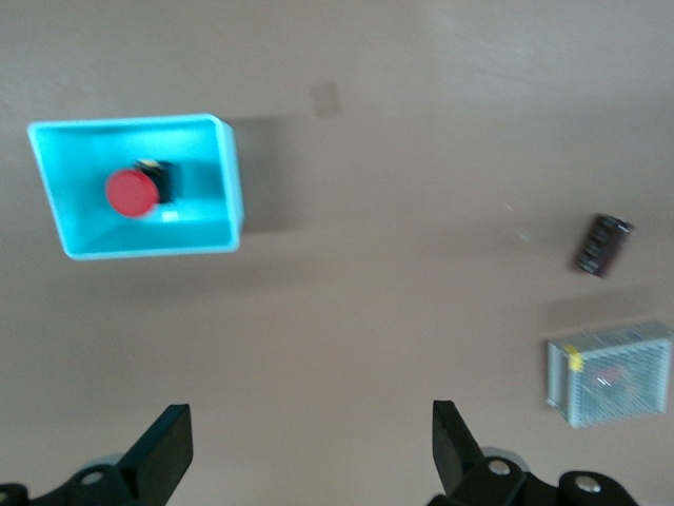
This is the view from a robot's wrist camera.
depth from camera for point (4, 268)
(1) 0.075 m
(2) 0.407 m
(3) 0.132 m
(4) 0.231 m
2
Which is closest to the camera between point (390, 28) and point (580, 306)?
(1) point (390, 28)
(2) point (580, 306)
1
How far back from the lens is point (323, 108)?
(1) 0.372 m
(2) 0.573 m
1
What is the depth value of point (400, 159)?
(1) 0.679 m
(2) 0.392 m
2
